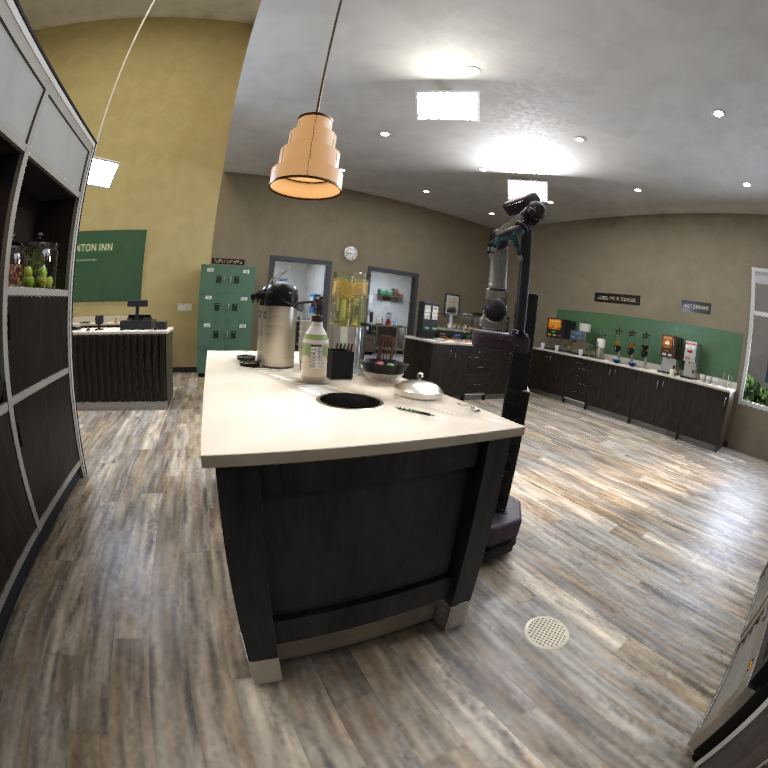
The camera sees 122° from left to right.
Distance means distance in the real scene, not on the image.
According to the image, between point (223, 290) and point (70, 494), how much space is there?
431.5cm

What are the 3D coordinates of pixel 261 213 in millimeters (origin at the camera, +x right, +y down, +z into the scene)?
(-2201, -3063, 5730)

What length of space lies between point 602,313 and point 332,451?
6.751 meters

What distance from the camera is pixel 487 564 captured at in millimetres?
1679

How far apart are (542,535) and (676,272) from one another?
5375 millimetres

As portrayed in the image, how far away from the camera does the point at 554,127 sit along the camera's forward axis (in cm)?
307.7

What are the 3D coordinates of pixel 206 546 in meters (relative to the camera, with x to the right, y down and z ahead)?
(-0.915, 0.838, 1.575)

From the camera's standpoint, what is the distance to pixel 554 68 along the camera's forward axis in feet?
6.745

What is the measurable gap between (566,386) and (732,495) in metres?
3.859

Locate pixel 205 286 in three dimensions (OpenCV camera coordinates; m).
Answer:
(-2.858, -1.561, 5.150)

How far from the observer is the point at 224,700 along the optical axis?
2.523 feet

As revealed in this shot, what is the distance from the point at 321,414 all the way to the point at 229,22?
8.642 meters

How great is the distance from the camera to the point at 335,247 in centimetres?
650.6

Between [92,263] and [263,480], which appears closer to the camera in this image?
[263,480]

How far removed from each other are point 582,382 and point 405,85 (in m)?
5.263

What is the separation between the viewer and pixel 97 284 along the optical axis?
4.626 metres

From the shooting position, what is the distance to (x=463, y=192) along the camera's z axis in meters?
5.906

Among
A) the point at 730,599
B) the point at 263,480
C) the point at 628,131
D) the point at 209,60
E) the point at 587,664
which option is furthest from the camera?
the point at 209,60

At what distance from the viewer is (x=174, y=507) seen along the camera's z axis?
1852 millimetres

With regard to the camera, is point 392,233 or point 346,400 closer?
point 346,400

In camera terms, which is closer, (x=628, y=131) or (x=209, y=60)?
(x=628, y=131)

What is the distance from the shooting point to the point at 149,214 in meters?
4.811

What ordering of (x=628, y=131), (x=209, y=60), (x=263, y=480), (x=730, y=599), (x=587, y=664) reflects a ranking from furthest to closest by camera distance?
1. (x=209, y=60)
2. (x=628, y=131)
3. (x=730, y=599)
4. (x=587, y=664)
5. (x=263, y=480)
